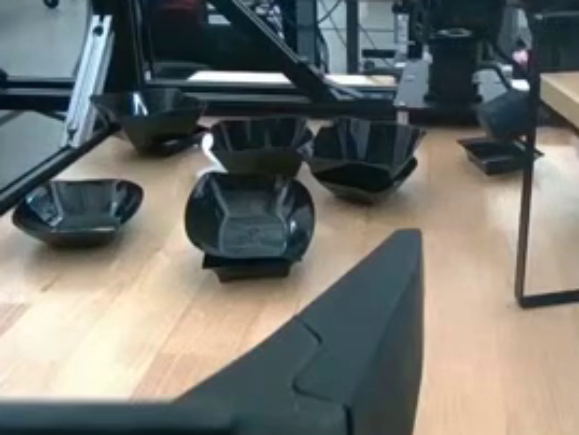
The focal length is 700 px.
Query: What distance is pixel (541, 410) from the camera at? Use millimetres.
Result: about 363 mm
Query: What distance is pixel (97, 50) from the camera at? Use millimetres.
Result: about 869 mm
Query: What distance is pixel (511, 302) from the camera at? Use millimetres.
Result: about 456 mm
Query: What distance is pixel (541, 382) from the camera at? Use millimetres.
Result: about 382 mm
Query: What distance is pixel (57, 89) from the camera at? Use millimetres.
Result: about 1022 mm
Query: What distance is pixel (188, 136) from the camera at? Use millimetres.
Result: about 794 mm
